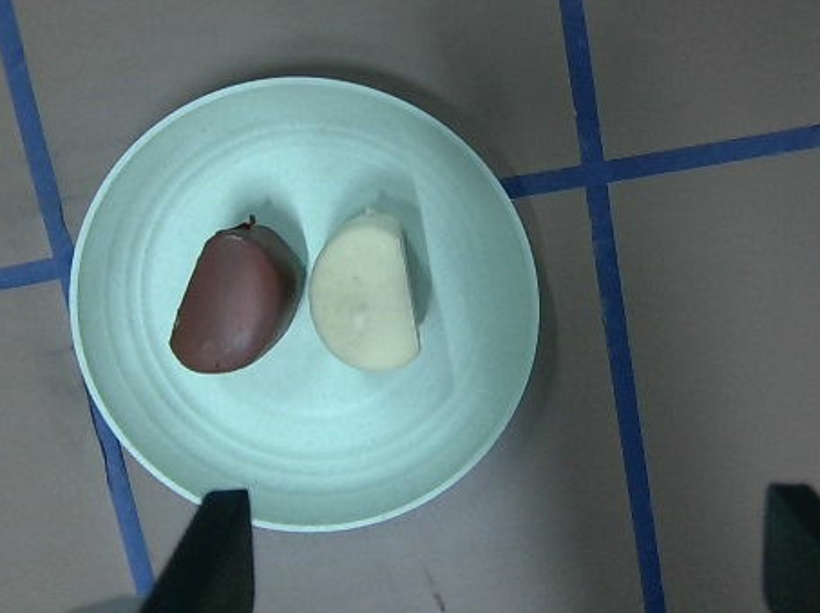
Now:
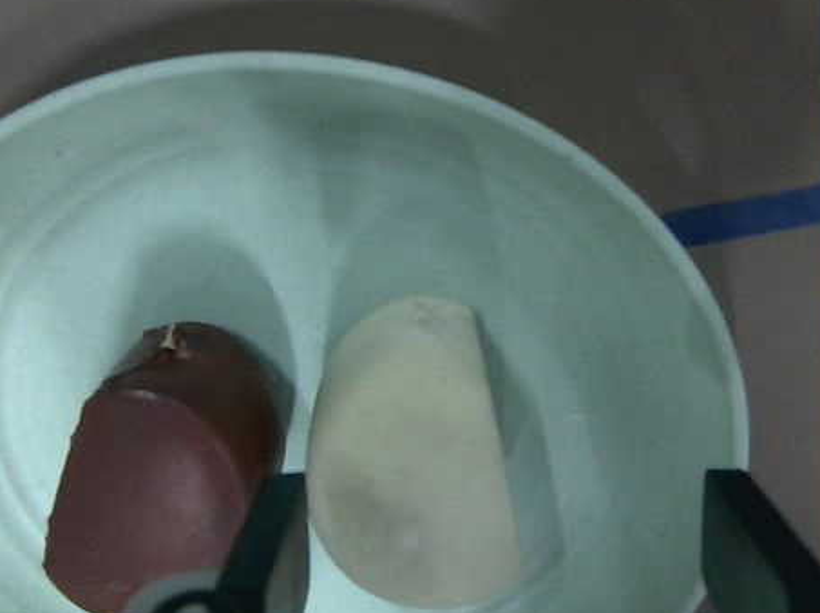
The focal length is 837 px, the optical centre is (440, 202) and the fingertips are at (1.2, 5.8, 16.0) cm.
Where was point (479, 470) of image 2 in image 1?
[395, 283]
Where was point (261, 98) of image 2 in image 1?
[300, 105]
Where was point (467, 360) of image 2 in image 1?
[394, 237]
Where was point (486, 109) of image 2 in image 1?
[403, 107]
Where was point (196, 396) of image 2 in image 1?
[258, 242]
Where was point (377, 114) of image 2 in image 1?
[354, 115]
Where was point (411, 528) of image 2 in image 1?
[359, 313]
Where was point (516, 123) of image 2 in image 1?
[417, 114]
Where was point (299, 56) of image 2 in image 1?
[318, 79]
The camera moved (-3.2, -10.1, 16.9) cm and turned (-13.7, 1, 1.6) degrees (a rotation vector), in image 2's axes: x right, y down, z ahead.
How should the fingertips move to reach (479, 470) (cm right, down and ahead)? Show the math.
Same point in image 1: (395, 283)
Lens distortion: small
Corrected for the turn = (395, 283) rotated by (13.7, -1, -1.6) degrees = (379, 83)
Parallax in y = 83 - 470 = -387 px
Pixels from centre = 83 - 202 = -119 px
Depth = (focal length × move down - pixels from centre × move ahead) / parallax = (837 × (-10.1) - (-119) × 16.9) / (-387) = (-8453.7 - (-2011.1)) / (-387) = -6442.6 / (-387) = 16.6 cm
Right of the camera = (x - centre x) × depth / focal length = (479 - 440) × 16.6 / 837 = 0.8 cm
Down from the camera = (y - centre y) × depth / focal length = (470 - 202) × 16.6 / 837 = 5.3 cm
From the fingertips = (right, down, depth) - fingertips = (0.8, 5.3, 16.6) - (1.2, 5.8, 16.0) = (-0.4, -0.5, 0.6) cm
Would the fingertips close on that exact spot? maybe
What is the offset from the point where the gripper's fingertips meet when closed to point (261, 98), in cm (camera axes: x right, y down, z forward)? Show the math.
Same point in image 1: (300, 105)
Lens distortion: small
Corrected for the turn = (300, 105) rotated by (13.7, -1, -1.6) degrees = (270, -104)
Parallax in y = -104 - 98 = -202 px
Pixels from centre = -104 - 202 = -306 px
Depth = (focal length × move down - pixels from centre × move ahead) / parallax = (837 × (-10.1) - (-306) × 16.9) / (-202) = (-8453.7 - (-5171.4)) / (-202) = -3282.3 / (-202) = 16.2 cm
Right of the camera = (x - centre x) × depth / focal length = (261 - 440) × 16.2 / 837 = -3.5 cm
Down from the camera = (y - centre y) × depth / focal length = (98 - 202) × 16.2 / 837 = -2.0 cm
From the fingertips = (right, down, depth) - fingertips = (-3.5, -2.0, 16.2) - (1.2, 5.8, 16.0) = (-4.7, -7.8, 0.2) cm
Would the fingertips close on that exact spot? no
